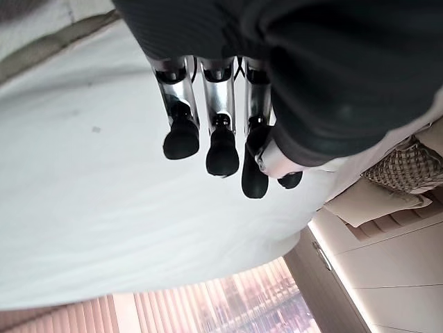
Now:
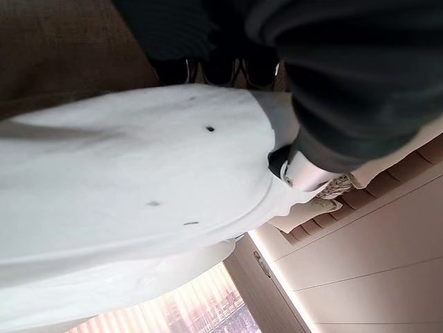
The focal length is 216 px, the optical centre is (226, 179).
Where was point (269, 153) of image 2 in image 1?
moved
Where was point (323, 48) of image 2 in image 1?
on the gripper
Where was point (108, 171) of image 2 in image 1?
hidden
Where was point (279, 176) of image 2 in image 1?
moved
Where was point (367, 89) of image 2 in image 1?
on the gripper
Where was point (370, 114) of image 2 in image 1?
on the gripper
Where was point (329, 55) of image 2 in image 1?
on the gripper
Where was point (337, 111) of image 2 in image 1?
on the gripper
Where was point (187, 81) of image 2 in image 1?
moved
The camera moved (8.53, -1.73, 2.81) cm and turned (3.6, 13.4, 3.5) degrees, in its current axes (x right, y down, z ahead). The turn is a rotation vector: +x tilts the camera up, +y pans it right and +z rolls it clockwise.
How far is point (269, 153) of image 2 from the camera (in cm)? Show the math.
Same point in image 1: it moved, so can't triangulate
Estimated depth ≈ 14.2 cm
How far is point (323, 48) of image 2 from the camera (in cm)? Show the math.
Same point in image 1: it moves with the camera, so can't triangulate
Estimated depth ≈ 5.6 cm
